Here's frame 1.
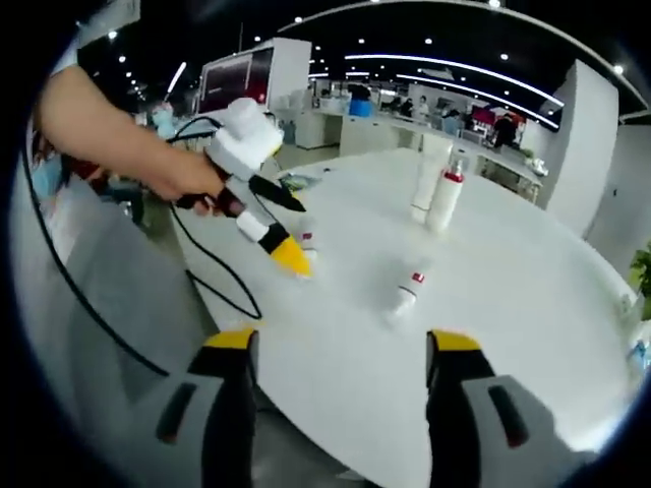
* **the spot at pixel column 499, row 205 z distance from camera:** 0.61 m.
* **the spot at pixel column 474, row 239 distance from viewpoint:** 0.41 m.
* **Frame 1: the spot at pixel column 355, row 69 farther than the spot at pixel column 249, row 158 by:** 4.48 m.
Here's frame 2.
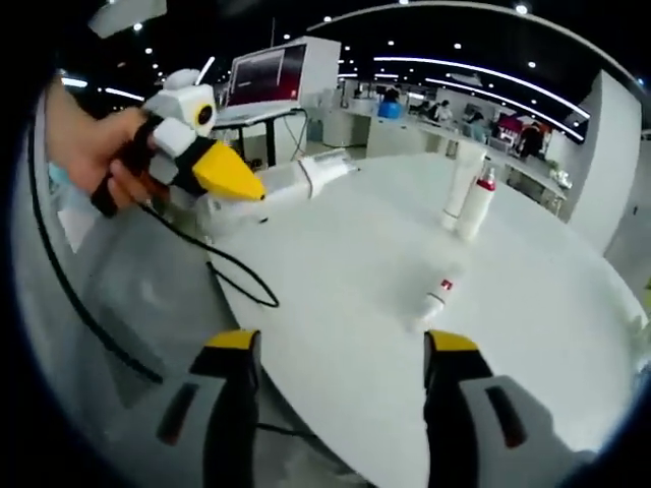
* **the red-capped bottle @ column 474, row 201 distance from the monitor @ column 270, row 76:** 0.72 m.
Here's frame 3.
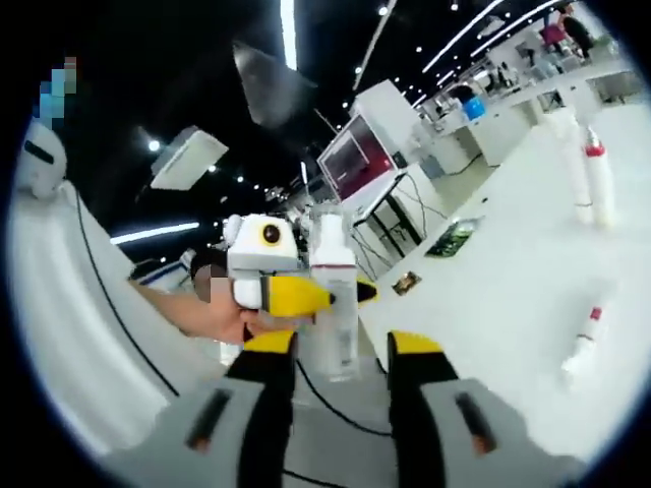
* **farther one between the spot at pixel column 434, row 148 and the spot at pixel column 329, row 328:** The spot at pixel column 434, row 148.
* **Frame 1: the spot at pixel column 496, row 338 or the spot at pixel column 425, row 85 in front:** The spot at pixel column 496, row 338.
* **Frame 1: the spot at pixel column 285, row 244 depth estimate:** 0.23 m.
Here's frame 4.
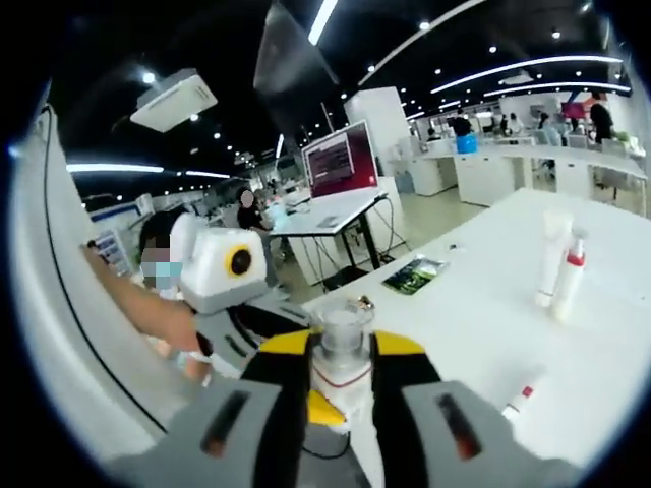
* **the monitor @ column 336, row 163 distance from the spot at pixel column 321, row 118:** 5.26 m.
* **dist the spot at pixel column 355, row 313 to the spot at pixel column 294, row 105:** 0.75 m.
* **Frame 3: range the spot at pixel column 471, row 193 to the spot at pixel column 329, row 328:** 2.90 m.
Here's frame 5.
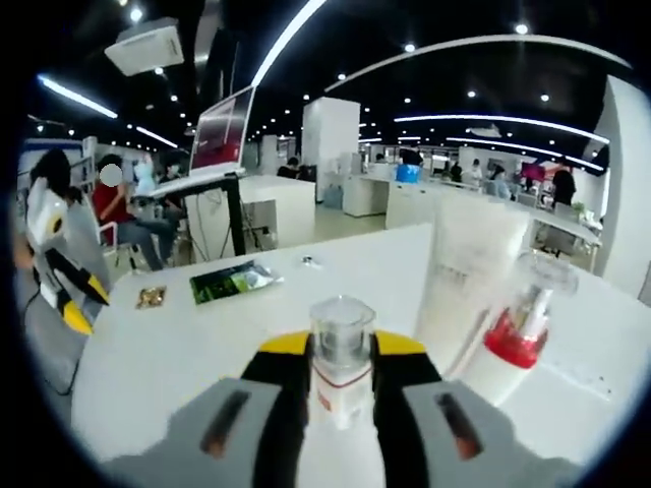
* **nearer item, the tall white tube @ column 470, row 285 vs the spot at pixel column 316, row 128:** The tall white tube @ column 470, row 285.
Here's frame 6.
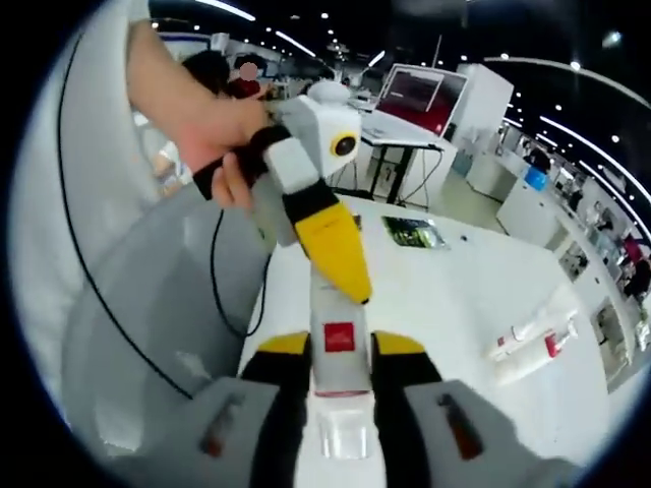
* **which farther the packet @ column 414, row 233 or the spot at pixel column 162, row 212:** The packet @ column 414, row 233.
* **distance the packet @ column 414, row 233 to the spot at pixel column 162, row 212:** 0.49 m.
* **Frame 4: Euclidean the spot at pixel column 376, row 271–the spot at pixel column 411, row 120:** 5.71 m.
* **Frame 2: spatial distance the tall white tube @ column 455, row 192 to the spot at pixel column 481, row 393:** 0.39 m.
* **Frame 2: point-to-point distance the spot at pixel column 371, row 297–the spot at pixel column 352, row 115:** 3.98 m.
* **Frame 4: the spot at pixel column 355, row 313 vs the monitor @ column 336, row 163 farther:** The monitor @ column 336, row 163.
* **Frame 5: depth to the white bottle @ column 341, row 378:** 0.10 m.
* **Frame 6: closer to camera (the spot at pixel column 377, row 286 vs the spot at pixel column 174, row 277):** The spot at pixel column 174, row 277.
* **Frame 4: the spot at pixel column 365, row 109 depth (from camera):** 4.05 m.
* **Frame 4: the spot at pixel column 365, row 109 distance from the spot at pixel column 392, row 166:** 1.42 m.
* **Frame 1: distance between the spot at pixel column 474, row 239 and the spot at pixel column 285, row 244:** 0.40 m.
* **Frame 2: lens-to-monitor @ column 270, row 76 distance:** 0.55 m.
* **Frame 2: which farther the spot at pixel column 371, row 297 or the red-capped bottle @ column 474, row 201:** The red-capped bottle @ column 474, row 201.
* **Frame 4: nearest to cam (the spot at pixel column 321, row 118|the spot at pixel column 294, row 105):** The spot at pixel column 294, row 105.
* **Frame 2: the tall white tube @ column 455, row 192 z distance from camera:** 0.37 m.
